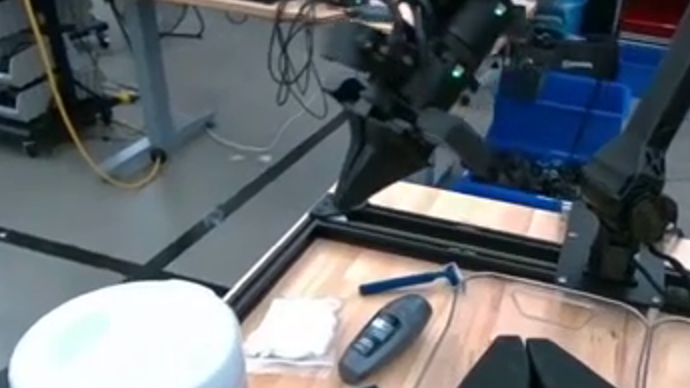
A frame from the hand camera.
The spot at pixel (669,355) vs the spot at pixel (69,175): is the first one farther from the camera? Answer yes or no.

no

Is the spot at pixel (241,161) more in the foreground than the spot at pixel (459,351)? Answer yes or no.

no

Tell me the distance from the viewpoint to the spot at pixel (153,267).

about 2295 millimetres

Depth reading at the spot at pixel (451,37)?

about 492 millimetres

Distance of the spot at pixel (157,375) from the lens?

about 325 millimetres

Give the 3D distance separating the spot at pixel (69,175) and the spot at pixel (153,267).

about 805 millimetres

